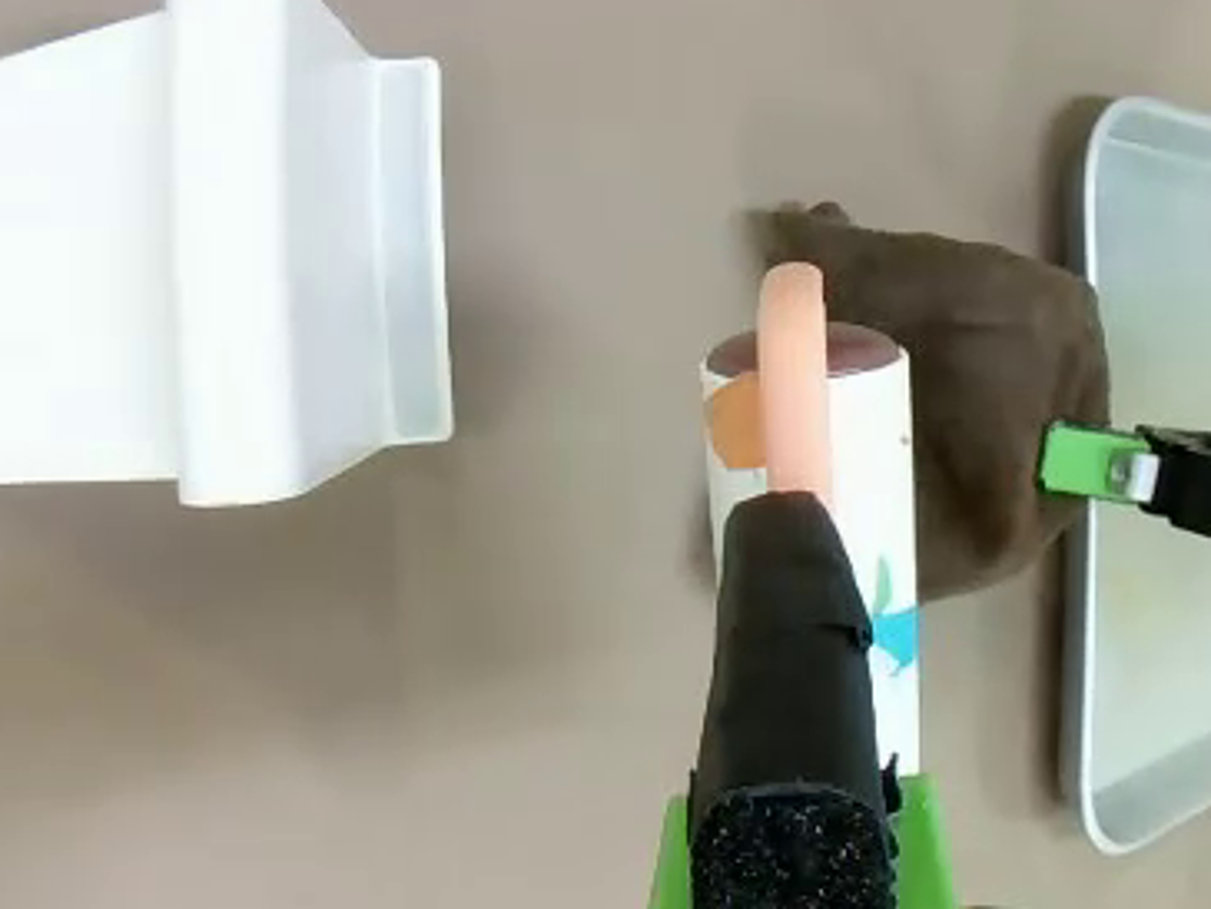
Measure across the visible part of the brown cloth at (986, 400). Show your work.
Physical size ≈ 12.5 cm
Opposite edges: (911, 233), (1051, 541)
Size in the image = sqrt((1051 - 911)^2 + (541 - 233)^2) = 338 px
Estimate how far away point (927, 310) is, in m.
0.40
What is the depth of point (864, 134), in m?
0.44
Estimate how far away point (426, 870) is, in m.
0.36
